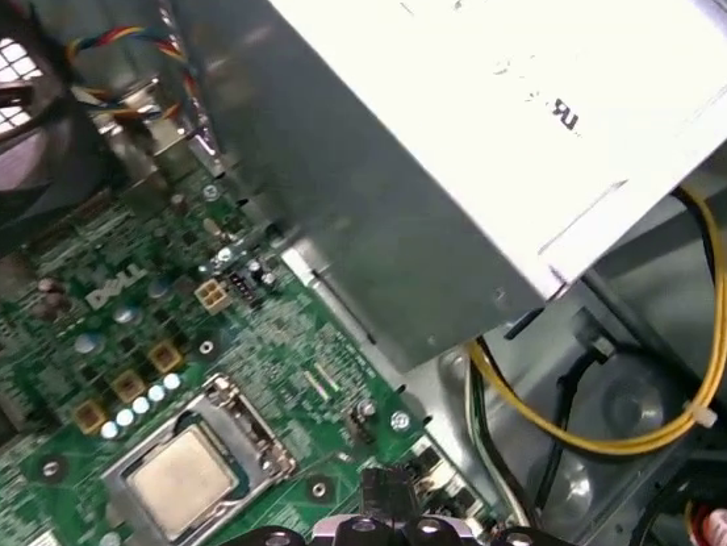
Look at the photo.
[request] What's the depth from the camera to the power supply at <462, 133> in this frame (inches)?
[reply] 3.8 inches
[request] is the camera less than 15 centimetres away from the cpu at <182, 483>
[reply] nope
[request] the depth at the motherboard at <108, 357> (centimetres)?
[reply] 21.5 centimetres
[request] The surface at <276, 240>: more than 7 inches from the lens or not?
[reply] yep
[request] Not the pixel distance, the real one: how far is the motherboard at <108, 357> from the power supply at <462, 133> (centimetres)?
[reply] 18.2 centimetres
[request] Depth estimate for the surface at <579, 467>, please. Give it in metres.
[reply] 0.231 metres
